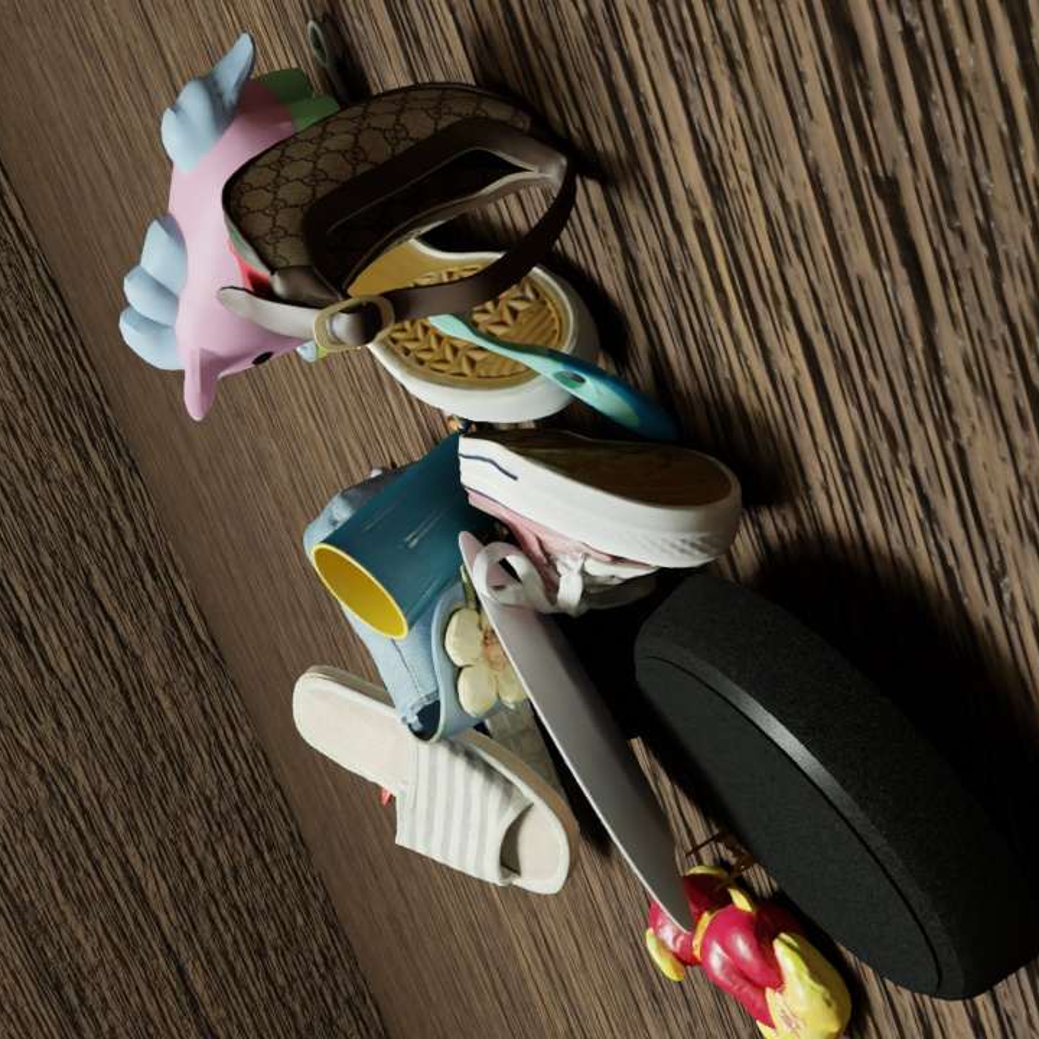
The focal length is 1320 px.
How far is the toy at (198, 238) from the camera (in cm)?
81.6
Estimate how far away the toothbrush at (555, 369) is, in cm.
60.0
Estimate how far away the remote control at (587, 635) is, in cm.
83.5
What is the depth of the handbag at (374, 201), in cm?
59.0
